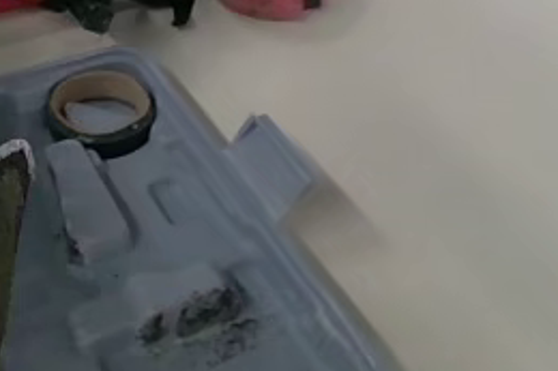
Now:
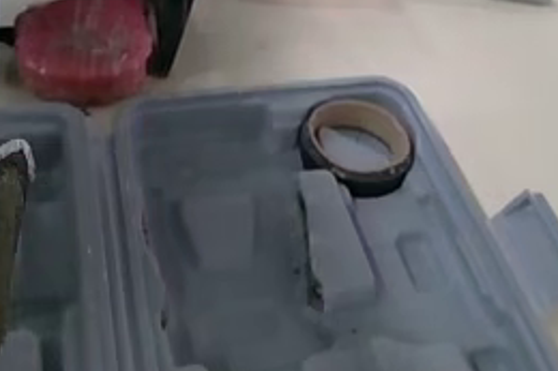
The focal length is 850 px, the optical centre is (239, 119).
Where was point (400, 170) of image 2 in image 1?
[143, 124]
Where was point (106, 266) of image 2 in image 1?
out of view
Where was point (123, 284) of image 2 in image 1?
out of view
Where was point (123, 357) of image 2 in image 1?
out of view
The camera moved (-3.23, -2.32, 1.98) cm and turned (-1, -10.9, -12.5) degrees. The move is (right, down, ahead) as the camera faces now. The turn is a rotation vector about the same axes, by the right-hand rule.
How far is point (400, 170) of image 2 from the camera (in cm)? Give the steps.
Match in image 1: (143, 124)
Lens distortion: small
With the camera's turn undone = (143, 124) rotated by (1, 10.9, 12.5) degrees = (307, 106)
Disparity in x = 307 - 400 = -93 px
Pixels from centre = 307 - 239 = 68 px
Depth = (focal length × move right - pixels from centre × move ahead) / disparity = (850 × (-3.23) - 68 × 1.98) / (-93) = (-2745.5 - 134.64) / (-93) = -2880.14 / (-93) = 31.0 cm
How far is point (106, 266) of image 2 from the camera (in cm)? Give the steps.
Match in image 1: out of view, so can't triangulate
Estimated depth ≈ 25.9 cm
